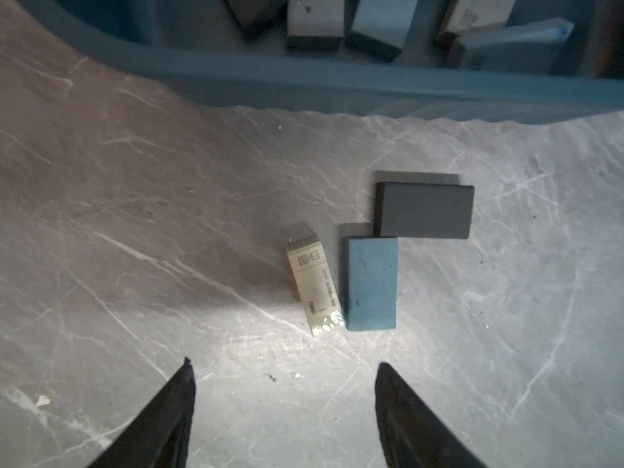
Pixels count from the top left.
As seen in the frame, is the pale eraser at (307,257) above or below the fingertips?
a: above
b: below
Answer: a
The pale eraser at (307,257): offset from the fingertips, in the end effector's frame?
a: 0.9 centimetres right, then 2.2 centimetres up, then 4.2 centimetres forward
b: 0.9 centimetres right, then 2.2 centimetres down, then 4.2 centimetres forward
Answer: a
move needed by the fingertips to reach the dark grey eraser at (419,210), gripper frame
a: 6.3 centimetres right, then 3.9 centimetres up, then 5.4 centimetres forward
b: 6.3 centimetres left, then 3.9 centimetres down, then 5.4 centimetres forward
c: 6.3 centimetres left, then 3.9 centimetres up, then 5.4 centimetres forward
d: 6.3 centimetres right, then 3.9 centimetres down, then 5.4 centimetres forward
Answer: a
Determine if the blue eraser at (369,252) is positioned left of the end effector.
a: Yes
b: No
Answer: b
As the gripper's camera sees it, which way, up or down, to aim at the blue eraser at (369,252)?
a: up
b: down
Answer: a
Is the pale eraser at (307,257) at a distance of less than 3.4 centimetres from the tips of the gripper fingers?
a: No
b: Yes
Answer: a
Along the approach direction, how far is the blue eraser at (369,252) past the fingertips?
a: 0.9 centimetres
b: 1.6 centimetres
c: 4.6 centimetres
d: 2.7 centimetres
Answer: c
